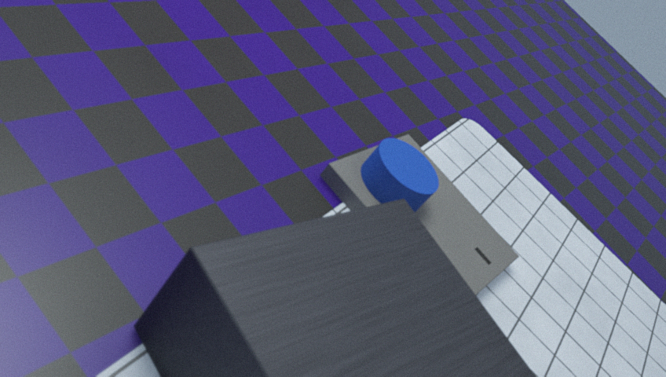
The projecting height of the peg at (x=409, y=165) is 1.7 cm.
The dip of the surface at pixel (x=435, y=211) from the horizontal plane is 0°.
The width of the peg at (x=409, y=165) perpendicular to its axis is 3.8 cm.
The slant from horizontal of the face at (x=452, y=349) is 0°.
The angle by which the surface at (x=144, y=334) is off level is 90°.
